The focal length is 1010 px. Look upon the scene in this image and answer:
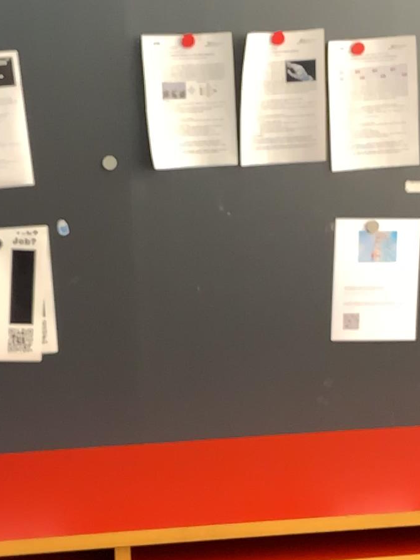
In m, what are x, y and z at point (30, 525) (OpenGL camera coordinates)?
(-0.35, -0.48, -1.97)

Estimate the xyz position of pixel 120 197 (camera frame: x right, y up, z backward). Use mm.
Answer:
(-207, 191, -2328)

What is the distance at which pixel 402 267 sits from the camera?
2450 millimetres

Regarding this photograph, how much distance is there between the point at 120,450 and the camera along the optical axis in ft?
7.68

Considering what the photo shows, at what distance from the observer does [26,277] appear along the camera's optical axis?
91.3 inches

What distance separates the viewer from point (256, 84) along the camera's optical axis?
2.32 m

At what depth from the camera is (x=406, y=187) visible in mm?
2417

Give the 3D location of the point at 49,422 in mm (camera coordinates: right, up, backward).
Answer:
(-376, -334, -2371)

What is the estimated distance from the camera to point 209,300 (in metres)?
2.40

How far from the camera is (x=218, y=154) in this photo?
2.34m

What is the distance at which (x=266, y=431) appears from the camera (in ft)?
8.01

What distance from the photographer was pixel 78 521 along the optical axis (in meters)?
1.99

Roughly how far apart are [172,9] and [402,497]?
1183 millimetres
